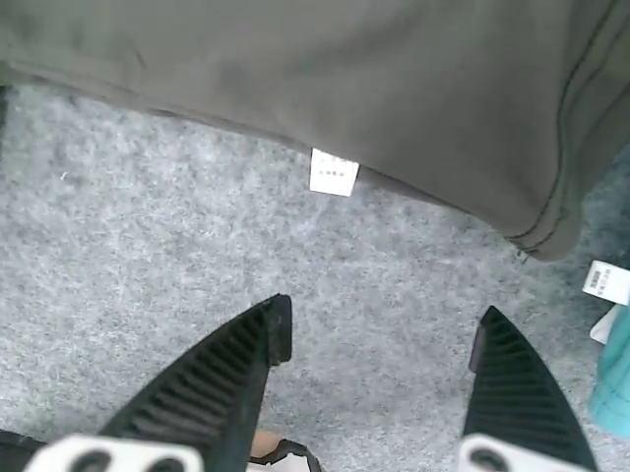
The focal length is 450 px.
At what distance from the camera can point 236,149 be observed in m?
0.162

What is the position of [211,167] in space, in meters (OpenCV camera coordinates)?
(-0.037, -0.024, 0.165)

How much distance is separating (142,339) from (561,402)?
174mm

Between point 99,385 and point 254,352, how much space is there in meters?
0.155

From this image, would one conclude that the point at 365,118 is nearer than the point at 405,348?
Yes

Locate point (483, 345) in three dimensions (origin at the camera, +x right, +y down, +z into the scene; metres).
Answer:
(0.042, 0.028, 0.110)

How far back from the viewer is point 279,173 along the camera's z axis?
0.165 metres

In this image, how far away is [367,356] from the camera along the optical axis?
205 millimetres

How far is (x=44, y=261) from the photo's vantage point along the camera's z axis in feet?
0.616

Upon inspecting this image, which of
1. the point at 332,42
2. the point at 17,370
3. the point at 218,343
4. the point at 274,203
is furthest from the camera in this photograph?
the point at 17,370

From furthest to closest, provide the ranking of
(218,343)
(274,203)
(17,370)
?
(17,370) → (274,203) → (218,343)

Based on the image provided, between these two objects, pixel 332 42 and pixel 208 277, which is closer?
pixel 332 42

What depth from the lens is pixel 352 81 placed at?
0.144 m

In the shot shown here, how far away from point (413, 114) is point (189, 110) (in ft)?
0.245

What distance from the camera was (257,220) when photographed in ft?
0.572

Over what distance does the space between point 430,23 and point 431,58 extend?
1.0 cm

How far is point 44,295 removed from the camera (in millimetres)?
196

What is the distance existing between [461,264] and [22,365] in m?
0.210

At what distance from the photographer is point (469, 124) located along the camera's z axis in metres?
0.147

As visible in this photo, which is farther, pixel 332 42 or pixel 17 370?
pixel 17 370

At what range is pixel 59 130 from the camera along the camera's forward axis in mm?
161

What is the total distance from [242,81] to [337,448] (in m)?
0.190

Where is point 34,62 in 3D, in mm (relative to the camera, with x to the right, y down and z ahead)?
(-90, -55, 146)
